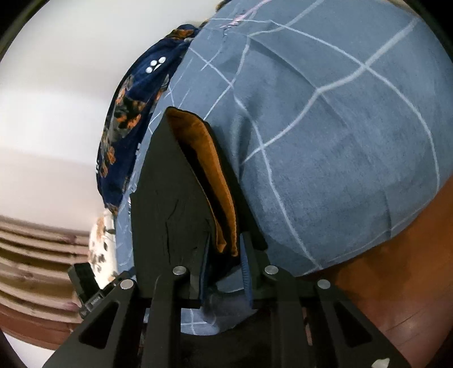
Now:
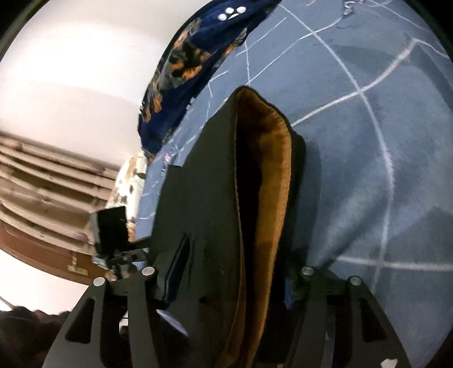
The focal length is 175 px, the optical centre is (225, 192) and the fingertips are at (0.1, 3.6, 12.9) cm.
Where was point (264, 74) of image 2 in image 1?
[183, 103]
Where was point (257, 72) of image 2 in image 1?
[179, 103]
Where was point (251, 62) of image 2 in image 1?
[175, 99]
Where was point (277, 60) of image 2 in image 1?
[189, 90]
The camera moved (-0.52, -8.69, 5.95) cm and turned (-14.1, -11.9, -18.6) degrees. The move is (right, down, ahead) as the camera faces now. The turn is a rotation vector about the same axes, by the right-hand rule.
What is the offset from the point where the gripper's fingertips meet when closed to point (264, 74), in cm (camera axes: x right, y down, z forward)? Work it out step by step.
Same point in image 1: (183, 103)
Lens distortion: too large to triangulate
Depth by eye ~ 18.0 cm
Right of the camera ~ 4.9 cm
Down from the camera ~ -14.9 cm
From the fingertips = (right, down, depth) - fingertips = (4.9, -14.9, 18.0) - (0.1, 3.6, 12.9) = (4.8, -18.5, 5.1) cm
Between the fingers? no
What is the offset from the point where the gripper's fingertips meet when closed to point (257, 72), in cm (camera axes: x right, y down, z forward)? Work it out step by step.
Same point in image 1: (179, 103)
Lens distortion: too large to triangulate
Depth by eye ~ 19.5 cm
Right of the camera ~ 4.4 cm
Down from the camera ~ -16.6 cm
From the fingertips = (right, down, depth) - fingertips = (4.4, -16.6, 19.5) - (0.1, 3.6, 12.9) = (4.3, -20.2, 6.6) cm
Between the fingers? no
